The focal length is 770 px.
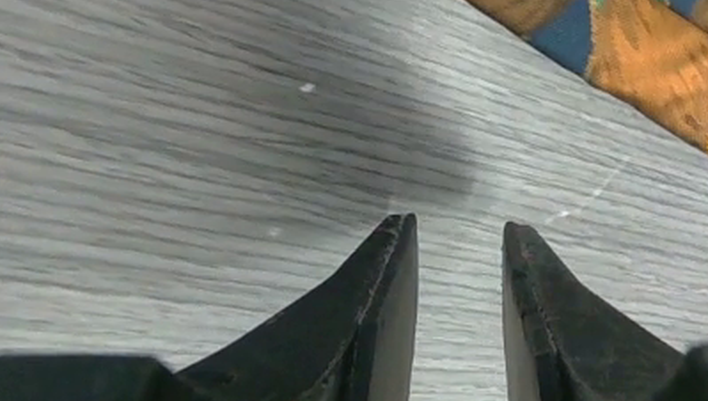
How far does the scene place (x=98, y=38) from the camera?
0.124 m

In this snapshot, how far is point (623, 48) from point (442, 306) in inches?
2.75

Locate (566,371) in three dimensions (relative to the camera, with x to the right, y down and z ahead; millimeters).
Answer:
(20, 16, 72)

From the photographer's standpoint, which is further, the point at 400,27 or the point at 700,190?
the point at 700,190

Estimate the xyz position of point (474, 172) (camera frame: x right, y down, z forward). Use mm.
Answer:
(25, -6, 157)

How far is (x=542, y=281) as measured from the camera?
0.104 m

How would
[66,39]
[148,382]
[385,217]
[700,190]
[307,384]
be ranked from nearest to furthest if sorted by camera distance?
1. [148,382]
2. [307,384]
3. [66,39]
4. [385,217]
5. [700,190]

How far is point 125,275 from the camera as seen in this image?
148mm

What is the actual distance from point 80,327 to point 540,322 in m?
0.095

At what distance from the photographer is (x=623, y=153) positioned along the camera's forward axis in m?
0.165

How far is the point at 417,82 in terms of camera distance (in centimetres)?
14.2

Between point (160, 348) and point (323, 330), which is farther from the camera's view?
point (160, 348)

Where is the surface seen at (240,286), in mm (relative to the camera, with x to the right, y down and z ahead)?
(-21, 16, 156)

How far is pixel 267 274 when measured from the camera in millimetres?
156

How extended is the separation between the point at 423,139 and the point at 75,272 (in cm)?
6.7

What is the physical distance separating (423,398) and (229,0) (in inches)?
4.27

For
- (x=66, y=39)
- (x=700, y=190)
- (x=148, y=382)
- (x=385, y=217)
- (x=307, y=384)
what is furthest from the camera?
(x=700, y=190)

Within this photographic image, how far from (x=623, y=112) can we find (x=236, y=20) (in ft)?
0.276

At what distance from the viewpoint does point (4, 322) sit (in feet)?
0.481

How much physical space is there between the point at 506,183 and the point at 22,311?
9.4cm

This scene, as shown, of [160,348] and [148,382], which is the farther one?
[160,348]

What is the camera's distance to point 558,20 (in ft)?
0.446

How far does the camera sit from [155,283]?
0.494 feet
